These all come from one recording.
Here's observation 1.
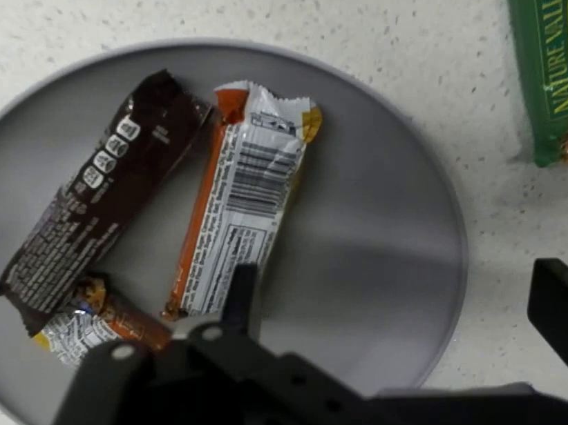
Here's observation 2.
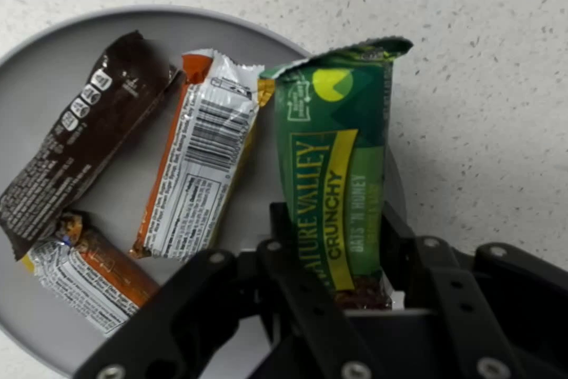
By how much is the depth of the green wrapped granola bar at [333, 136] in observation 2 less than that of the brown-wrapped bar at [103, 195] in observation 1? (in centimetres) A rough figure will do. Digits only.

8

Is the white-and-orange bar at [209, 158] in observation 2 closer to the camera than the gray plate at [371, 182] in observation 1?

yep

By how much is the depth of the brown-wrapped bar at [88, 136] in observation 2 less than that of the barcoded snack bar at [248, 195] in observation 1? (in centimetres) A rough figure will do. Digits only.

4

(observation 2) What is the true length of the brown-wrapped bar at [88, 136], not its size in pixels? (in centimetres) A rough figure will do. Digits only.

12

